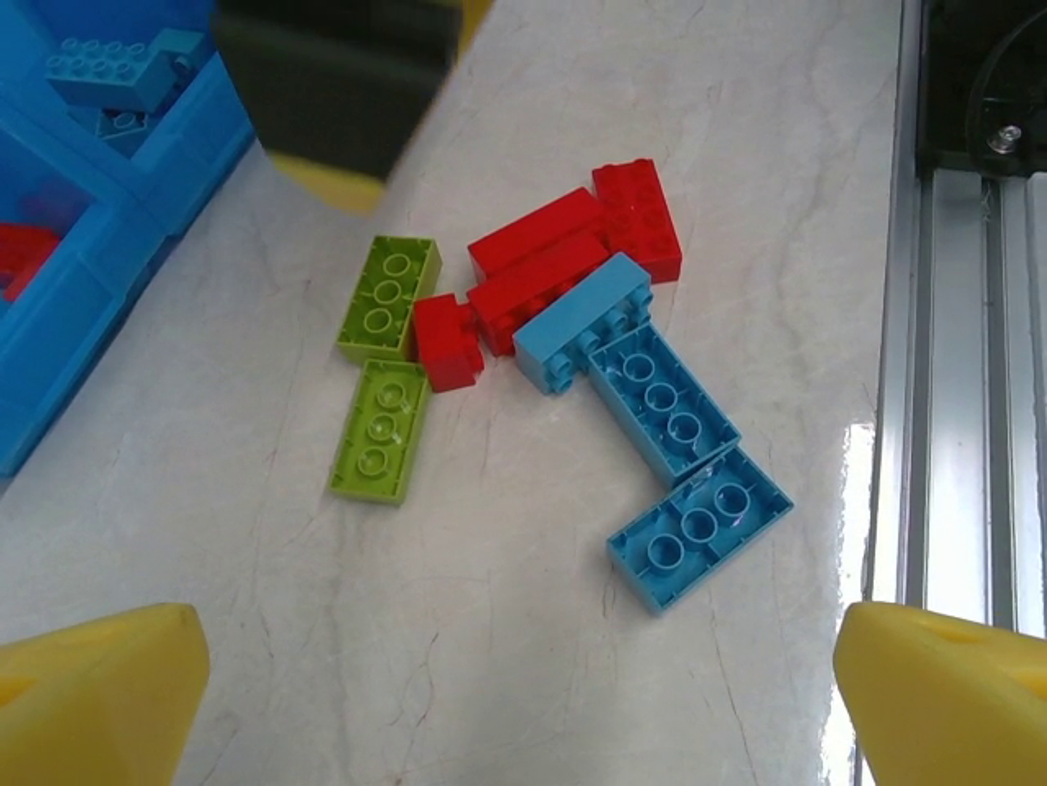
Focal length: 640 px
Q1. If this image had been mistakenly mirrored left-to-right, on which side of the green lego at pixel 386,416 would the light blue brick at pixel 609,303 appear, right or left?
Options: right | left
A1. left

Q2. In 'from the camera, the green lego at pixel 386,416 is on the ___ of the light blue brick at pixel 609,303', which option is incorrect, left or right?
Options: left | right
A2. right

